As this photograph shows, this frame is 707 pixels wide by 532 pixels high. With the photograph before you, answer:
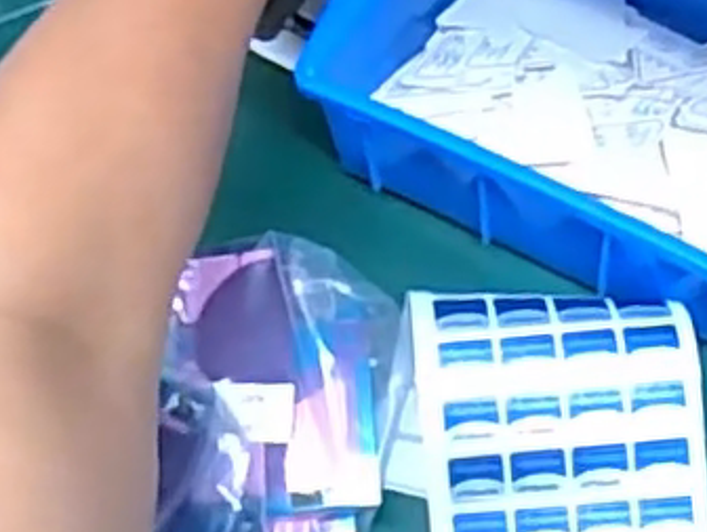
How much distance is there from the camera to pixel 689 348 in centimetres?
39.8

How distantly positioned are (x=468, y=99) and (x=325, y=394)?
127 mm

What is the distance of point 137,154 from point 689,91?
217 mm

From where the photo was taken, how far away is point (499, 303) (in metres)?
0.413

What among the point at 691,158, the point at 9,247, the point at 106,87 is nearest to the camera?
the point at 9,247

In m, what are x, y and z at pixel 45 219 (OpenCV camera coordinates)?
(-0.079, -0.012, 0.326)

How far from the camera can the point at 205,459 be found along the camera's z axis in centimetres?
40.0

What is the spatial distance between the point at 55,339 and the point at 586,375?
0.169m

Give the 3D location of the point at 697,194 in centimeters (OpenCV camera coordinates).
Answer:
(12.2, -2.5, 43.9)

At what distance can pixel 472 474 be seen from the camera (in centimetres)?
40.1

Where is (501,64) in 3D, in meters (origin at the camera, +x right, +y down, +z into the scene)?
(0.057, -0.077, 0.480)

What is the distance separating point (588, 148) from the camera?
1.473 feet

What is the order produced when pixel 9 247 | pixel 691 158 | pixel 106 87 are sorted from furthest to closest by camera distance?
pixel 691 158 > pixel 106 87 > pixel 9 247

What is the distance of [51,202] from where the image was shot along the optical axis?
0.328 metres

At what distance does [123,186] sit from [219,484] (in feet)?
0.347

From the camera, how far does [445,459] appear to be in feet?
1.314

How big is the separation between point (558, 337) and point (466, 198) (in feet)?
0.227

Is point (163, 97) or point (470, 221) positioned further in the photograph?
point (470, 221)

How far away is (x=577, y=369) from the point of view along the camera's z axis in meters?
0.399

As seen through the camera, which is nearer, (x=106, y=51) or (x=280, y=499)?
(x=106, y=51)

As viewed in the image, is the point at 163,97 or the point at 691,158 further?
the point at 691,158

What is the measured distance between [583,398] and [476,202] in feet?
0.282

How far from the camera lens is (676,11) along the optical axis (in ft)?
1.611
